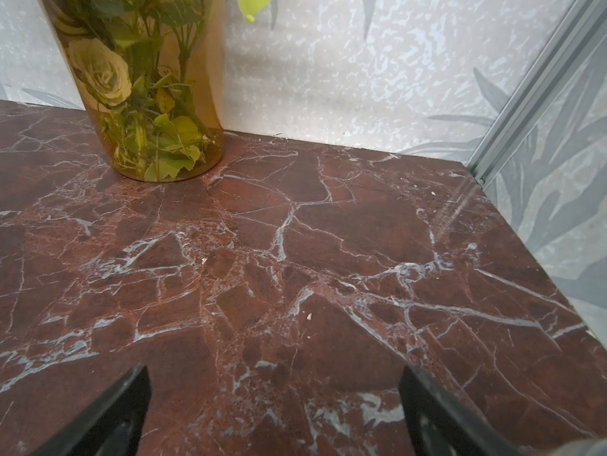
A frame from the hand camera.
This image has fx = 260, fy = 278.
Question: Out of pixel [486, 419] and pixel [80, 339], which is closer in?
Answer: pixel [80, 339]

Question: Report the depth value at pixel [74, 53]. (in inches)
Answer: 8 inches

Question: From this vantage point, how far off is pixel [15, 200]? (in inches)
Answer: 9 inches

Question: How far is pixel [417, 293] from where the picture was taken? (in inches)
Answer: 10 inches

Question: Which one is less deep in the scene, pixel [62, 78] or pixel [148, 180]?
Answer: pixel [148, 180]

